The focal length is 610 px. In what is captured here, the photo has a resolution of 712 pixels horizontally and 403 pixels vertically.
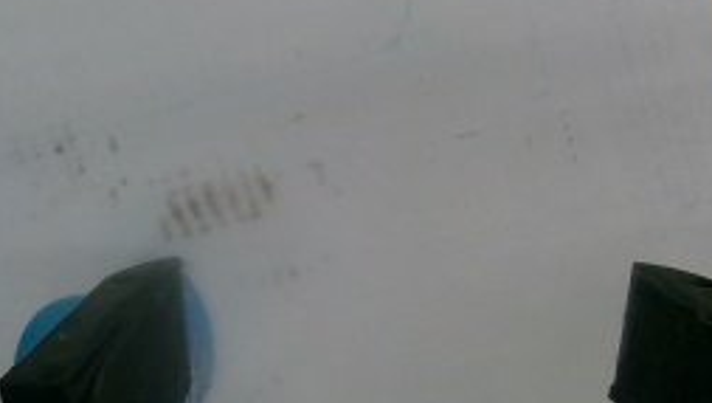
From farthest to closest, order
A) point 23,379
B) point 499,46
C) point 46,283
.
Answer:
point 499,46, point 46,283, point 23,379

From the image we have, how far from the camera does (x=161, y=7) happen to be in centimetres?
37.2

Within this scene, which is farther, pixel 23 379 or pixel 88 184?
pixel 88 184

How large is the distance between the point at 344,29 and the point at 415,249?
14.2 cm

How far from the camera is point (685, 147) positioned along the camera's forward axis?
40.9 cm

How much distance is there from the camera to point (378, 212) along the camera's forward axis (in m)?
0.385

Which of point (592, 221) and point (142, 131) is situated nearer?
point (142, 131)

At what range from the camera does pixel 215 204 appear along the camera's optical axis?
1.225 ft

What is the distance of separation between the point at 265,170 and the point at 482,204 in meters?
0.138

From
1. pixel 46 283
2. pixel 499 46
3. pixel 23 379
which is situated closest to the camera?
pixel 23 379

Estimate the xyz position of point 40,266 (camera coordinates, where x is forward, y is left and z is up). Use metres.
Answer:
(0.361, 0.190, -0.039)

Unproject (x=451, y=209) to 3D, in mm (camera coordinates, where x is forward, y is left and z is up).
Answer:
(390, -60, -6)

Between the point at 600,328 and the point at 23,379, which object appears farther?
the point at 600,328

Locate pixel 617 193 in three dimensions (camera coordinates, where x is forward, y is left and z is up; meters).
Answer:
(0.403, -0.170, 0.005)

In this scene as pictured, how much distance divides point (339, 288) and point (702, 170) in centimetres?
25.2

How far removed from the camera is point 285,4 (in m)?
0.380

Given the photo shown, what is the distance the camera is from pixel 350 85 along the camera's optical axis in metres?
0.384

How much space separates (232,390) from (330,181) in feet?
0.473

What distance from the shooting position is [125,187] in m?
0.367

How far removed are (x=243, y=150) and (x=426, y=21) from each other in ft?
0.455

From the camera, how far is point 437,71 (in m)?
0.390

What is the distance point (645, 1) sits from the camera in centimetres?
40.7

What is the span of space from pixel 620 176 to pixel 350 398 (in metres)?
0.227
